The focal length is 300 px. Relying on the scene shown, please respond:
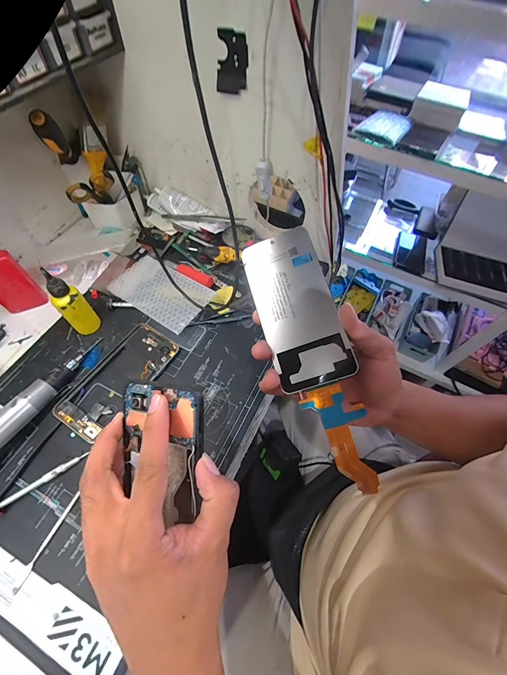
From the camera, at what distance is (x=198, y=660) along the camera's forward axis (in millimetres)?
176

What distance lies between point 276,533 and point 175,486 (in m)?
0.297

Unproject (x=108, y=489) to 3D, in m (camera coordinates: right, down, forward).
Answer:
(-0.099, 0.104, 0.202)

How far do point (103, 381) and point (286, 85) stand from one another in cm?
43.2

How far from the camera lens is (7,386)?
15.80 inches

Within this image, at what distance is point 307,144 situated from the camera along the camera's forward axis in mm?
350

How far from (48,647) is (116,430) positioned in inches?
9.33

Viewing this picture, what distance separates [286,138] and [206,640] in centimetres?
50.5

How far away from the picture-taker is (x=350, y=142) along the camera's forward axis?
2.014 feet

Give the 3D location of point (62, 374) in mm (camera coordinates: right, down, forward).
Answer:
(-253, 49, 392)

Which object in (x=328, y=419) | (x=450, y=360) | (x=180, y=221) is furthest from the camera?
(x=450, y=360)

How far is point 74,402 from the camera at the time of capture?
0.390 meters

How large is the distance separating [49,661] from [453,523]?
37.8 centimetres

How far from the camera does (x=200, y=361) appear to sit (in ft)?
1.419

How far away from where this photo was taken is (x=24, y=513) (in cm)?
33.1

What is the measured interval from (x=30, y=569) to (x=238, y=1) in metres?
0.623

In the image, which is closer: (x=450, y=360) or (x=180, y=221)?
(x=180, y=221)

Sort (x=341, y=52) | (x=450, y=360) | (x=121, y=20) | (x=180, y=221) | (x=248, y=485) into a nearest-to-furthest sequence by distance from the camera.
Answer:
1. (x=341, y=52)
2. (x=121, y=20)
3. (x=180, y=221)
4. (x=248, y=485)
5. (x=450, y=360)

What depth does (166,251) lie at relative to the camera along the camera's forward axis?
529mm

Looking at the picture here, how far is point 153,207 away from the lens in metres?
0.569

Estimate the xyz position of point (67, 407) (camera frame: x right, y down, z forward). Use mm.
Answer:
(-242, 91, 385)

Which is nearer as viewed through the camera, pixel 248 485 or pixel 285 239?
pixel 285 239

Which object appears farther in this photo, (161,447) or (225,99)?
(225,99)
